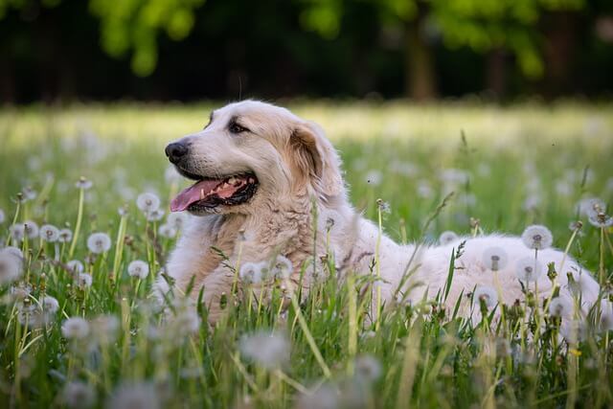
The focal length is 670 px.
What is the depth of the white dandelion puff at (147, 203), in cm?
368.0
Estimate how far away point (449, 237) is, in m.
3.874
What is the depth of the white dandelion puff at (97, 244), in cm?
357.6
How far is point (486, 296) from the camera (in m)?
3.021
